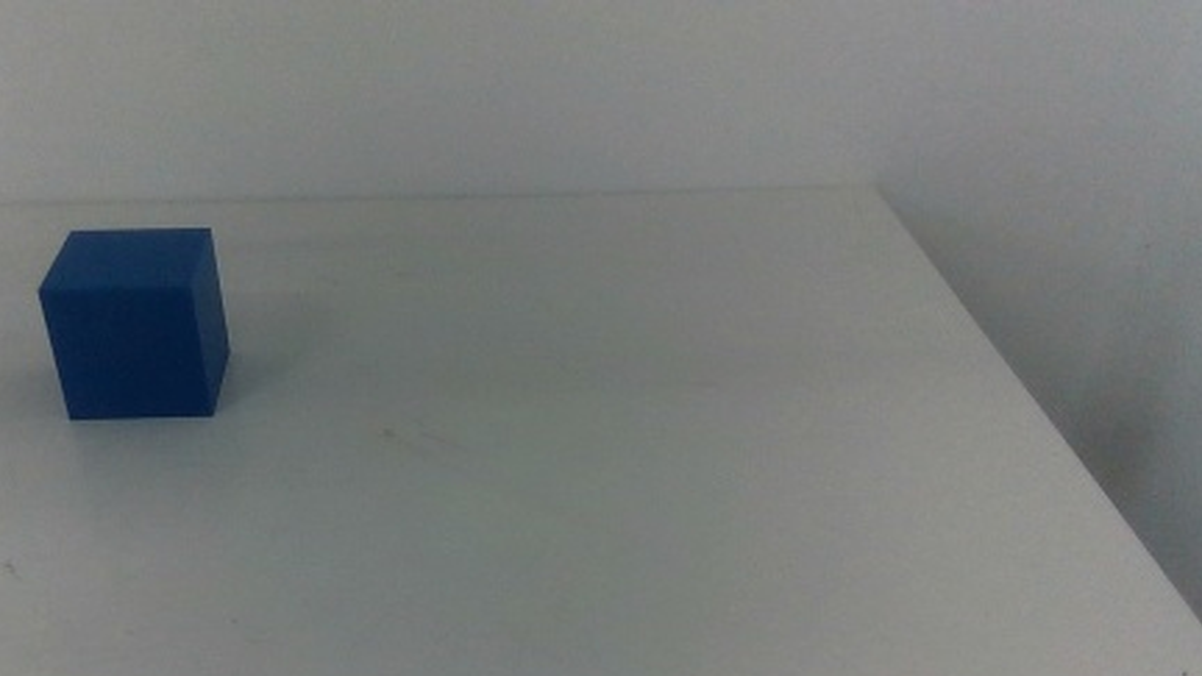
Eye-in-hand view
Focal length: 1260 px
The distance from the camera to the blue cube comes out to 426 mm.
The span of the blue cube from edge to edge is 62 mm.
